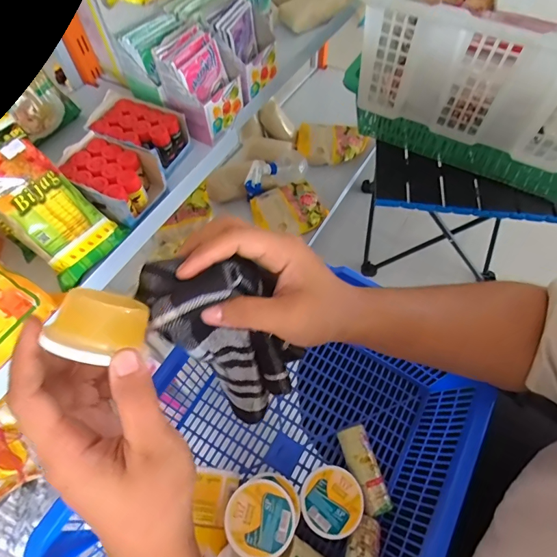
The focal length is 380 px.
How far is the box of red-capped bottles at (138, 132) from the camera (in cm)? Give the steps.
Endpoints: (97, 107), (184, 153)
Actual span ~ 13.1 cm
Apparent span = sqrt((184 - 97)**2 + (153 - 107)**2) = 98 px
Depth = focal length * actual span / apparent span = 380 * 13.1 / 98 = 50.8 cm
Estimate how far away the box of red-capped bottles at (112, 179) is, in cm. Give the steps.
Endpoints: (67, 147), (144, 215)
Actual span ~ 12.7 cm
Apparent span = sqrt((144 - 67)**2 + (215 - 147)**2) = 103 px
Depth = focal length * actual span / apparent span = 380 * 12.7 / 103 = 46.9 cm
